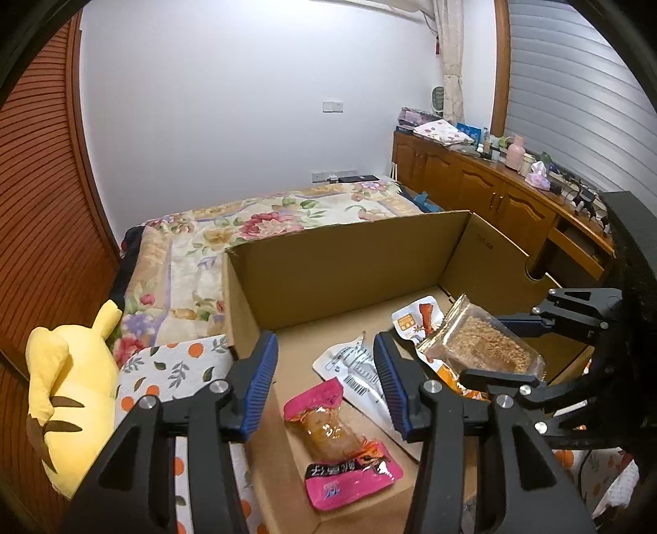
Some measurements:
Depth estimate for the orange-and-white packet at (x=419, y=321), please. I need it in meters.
0.285
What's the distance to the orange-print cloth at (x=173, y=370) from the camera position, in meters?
0.240
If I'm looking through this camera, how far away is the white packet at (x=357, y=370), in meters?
0.236
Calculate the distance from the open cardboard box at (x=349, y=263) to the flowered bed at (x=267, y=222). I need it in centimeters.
85.2
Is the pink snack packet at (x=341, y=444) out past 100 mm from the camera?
yep
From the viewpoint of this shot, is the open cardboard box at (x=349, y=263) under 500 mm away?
yep
